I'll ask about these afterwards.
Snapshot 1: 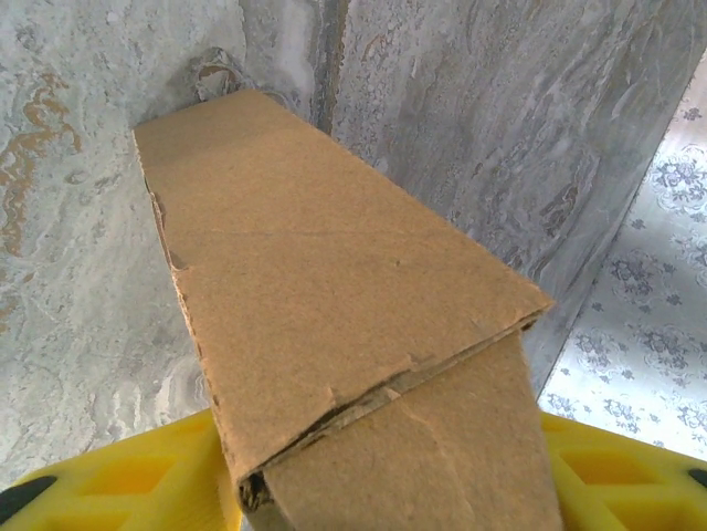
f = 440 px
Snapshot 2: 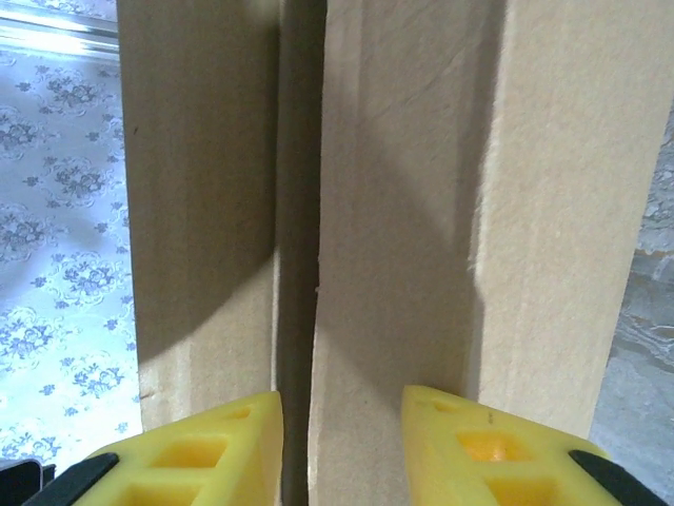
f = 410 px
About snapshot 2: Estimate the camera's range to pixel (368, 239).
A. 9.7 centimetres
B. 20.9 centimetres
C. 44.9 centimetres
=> A
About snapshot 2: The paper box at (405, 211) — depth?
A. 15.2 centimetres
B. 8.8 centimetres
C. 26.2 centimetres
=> B
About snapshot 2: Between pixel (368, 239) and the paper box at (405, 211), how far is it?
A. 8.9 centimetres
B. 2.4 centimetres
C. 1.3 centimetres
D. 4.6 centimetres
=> C
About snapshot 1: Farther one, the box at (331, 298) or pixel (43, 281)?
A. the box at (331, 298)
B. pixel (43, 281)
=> B
